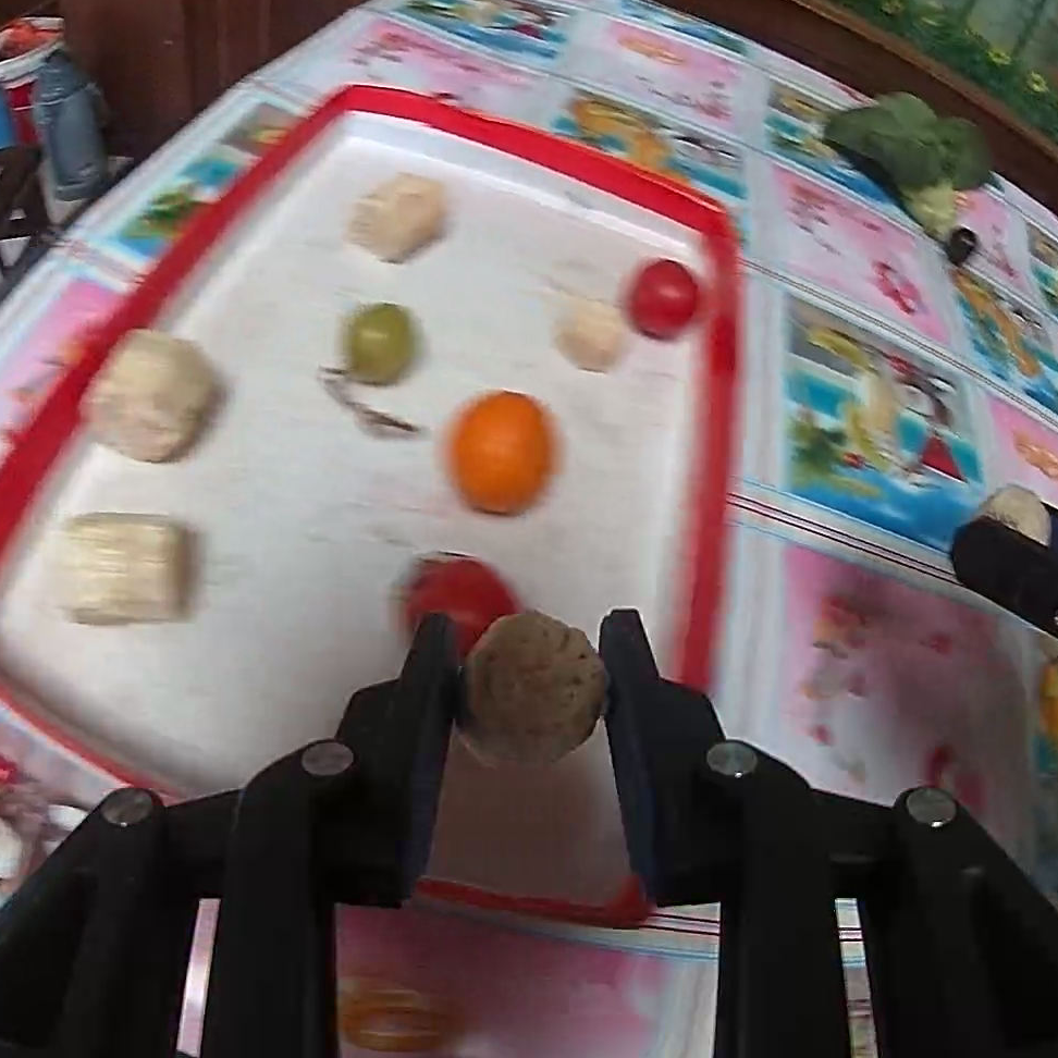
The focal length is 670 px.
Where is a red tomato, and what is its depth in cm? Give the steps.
Pixel: (664, 290)
Edges: (645, 335), (680, 264)
Span in pixels = √((680 − 645)² + (335 − 264)²) = 79 px
Real span ≈ 3.2 cm
Distance = focal length × real span ÷ span in pixels = 670 × 3.2 ÷ 79 = 27.1 cm
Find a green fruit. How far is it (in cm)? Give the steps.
Pixel: (380, 340)
Edges: (380, 303), (380, 384)
Span in pixels = 384 − 303 = 81 px
Real span ≈ 2.7 cm
Distance = focal length × real span ÷ span in pixels = 670 × 2.7 ÷ 81 = 22.3 cm
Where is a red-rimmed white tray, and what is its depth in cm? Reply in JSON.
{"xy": [307, 516], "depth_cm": 19.0}
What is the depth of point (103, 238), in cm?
22.1
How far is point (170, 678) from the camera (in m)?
0.15
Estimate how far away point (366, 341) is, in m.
0.21
